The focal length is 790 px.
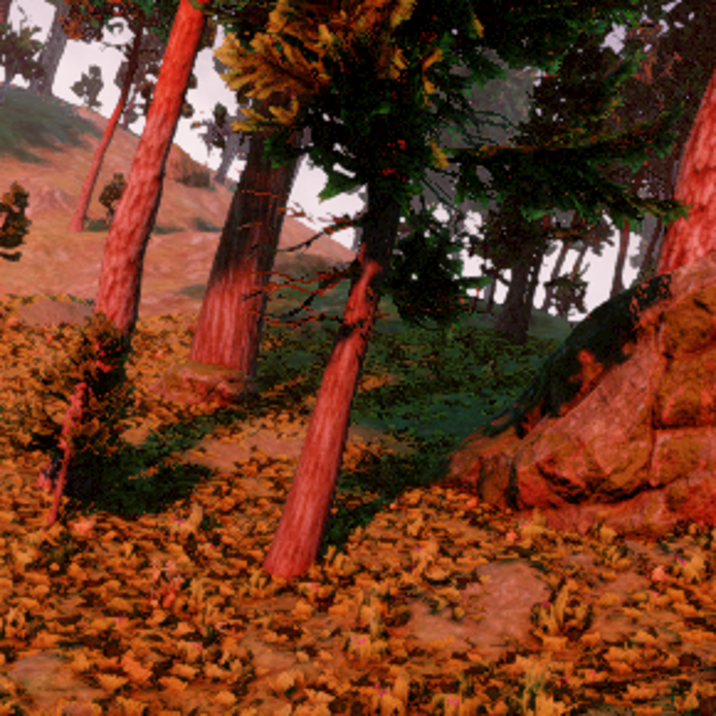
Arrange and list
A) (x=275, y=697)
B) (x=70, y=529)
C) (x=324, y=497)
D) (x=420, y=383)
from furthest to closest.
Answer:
(x=420, y=383) → (x=70, y=529) → (x=324, y=497) → (x=275, y=697)

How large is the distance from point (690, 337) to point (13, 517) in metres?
11.8

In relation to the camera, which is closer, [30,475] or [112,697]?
[112,697]

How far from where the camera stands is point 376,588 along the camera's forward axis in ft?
31.3

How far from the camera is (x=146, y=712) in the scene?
8120mm

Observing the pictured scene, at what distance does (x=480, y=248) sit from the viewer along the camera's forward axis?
47.5 m

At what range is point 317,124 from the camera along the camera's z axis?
1114 centimetres

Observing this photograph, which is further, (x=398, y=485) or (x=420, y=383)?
(x=420, y=383)

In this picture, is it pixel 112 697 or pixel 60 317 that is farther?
pixel 60 317

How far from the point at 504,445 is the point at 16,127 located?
65766 millimetres

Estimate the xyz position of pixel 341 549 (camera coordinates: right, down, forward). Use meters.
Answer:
(-0.15, 3.24, 13.41)

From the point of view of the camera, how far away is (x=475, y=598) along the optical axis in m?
9.66

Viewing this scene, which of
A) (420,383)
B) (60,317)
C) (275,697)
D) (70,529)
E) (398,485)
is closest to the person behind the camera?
(275,697)

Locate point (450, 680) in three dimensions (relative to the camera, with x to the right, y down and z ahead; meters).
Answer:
(1.01, 3.37, 8.03)

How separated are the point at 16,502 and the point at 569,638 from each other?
1068cm

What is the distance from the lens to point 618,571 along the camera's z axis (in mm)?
10013

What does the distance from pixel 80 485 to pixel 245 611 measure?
22.8ft

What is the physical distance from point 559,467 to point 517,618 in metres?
4.87

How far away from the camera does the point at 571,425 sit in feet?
45.3

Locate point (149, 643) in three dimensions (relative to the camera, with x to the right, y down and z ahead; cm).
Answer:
(-217, 317, 920)

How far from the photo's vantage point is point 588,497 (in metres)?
13.5

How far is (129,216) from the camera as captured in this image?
16.7 m

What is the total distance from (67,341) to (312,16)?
62.7ft
